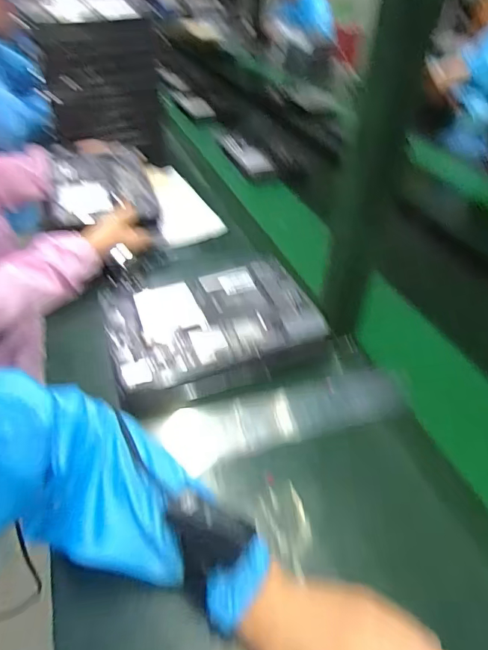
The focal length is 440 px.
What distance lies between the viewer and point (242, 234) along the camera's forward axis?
80.2 cm

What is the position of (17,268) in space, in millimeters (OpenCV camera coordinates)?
(-334, -85, 650)

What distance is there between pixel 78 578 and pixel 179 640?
0.11 meters

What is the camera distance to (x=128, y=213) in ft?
2.35

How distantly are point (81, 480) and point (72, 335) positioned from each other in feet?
1.02

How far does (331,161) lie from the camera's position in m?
1.35

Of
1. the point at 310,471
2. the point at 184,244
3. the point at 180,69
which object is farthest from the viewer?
the point at 180,69

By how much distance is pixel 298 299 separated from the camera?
1.902 ft

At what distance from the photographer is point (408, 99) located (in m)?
1.26

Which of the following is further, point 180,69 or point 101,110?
point 180,69

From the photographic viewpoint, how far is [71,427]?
0.41 metres

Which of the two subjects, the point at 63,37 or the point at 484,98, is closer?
the point at 63,37

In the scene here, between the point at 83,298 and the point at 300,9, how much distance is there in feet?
8.16

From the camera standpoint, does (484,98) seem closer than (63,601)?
No

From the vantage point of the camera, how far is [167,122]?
3.478 ft

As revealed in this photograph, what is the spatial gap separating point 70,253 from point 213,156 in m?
0.56

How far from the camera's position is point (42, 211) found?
0.99m

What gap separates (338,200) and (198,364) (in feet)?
1.85

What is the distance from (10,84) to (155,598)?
1.44 m

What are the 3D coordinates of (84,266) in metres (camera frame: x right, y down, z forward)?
(-0.242, -0.091, 0.669)

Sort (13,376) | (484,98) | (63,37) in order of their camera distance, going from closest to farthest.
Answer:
1. (13,376)
2. (63,37)
3. (484,98)

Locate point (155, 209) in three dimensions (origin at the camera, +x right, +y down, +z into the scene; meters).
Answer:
(-0.155, -0.202, 0.755)

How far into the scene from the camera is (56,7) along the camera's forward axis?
1.01 metres
